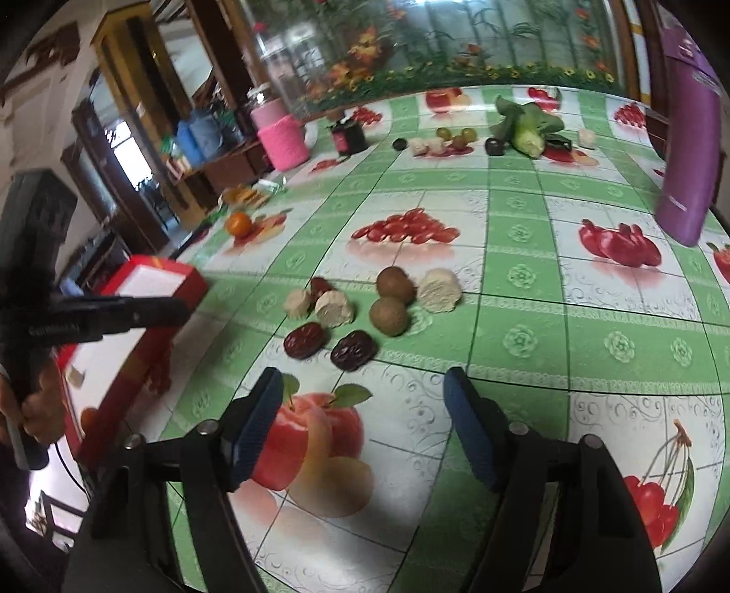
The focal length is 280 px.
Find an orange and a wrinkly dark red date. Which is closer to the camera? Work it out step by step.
Orange: pixel (239, 225), depth ≈ 32.0 cm
Wrinkly dark red date: pixel (356, 349), depth ≈ 15.3 cm
Depths: 15.3 < 32.0
Closer: wrinkly dark red date
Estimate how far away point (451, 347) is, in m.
0.150
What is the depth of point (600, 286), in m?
0.138
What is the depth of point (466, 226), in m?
0.217
